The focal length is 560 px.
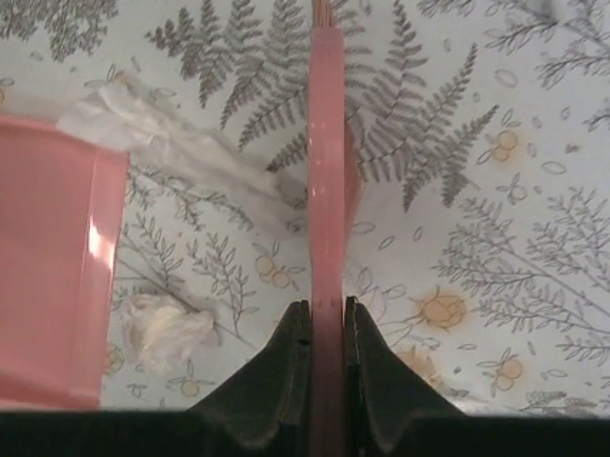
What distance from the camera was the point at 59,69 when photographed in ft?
0.870

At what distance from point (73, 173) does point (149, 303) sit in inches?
2.83

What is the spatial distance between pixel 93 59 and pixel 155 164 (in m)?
0.054

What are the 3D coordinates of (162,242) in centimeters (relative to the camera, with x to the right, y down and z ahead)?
(-6.9, 0.7, 27.5)

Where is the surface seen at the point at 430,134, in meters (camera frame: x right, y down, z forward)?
(0.056, -0.042, 0.250)

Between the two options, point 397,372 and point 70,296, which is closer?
point 397,372

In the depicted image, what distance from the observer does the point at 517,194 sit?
24.9cm

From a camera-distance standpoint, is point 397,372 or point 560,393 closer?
point 397,372

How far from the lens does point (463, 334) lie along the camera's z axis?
0.264 metres

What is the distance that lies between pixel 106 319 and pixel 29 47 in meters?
0.133

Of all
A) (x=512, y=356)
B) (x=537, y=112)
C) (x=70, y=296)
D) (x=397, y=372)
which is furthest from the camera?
(x=70, y=296)

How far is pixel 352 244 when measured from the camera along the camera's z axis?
10.34 inches

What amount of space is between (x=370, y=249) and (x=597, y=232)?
104 mm

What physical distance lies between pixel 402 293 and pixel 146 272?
0.125m

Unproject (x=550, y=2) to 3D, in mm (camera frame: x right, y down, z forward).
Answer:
(104, -96, 234)

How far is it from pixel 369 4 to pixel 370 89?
0.116ft

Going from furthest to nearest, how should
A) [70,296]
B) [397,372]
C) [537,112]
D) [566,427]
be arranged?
[70,296] > [537,112] > [397,372] > [566,427]

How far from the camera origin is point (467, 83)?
0.800 feet

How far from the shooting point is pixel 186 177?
0.267 meters

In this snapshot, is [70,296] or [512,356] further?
[70,296]

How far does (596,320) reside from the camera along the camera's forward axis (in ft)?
0.837

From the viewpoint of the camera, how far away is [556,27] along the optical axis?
0.235 metres

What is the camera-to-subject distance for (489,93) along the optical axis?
243 millimetres
